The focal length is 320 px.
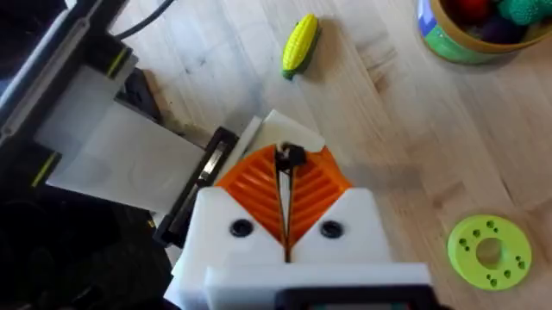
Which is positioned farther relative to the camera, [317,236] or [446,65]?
[446,65]

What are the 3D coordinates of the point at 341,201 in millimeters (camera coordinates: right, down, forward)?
(30, 25, 154)

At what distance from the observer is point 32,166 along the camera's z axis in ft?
0.55

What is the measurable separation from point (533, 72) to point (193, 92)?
458 millimetres

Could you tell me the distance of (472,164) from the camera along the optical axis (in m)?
0.41

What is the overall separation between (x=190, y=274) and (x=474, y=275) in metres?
0.39

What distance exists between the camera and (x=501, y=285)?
1.220 feet

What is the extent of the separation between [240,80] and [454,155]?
0.31 meters

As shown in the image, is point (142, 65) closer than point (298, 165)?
No

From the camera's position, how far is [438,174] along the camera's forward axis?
41.0 cm

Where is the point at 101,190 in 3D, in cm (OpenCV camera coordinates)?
(-10.7, 2.4, 19.0)

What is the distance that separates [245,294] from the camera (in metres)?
0.10

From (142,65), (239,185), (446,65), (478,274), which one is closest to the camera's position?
(239,185)

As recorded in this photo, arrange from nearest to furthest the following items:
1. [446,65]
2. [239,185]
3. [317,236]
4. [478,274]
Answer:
[317,236]
[239,185]
[478,274]
[446,65]

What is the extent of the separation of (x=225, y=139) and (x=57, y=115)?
4.36 inches

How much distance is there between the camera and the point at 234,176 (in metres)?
0.17

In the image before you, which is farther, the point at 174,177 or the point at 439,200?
the point at 439,200

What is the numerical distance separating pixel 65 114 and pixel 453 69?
437 millimetres

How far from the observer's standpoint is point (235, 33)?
1.508 feet

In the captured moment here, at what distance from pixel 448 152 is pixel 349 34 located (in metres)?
0.21

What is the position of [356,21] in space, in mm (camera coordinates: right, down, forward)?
(108, -180, 440)

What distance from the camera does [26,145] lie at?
163mm

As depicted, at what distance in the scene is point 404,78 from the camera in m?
0.43
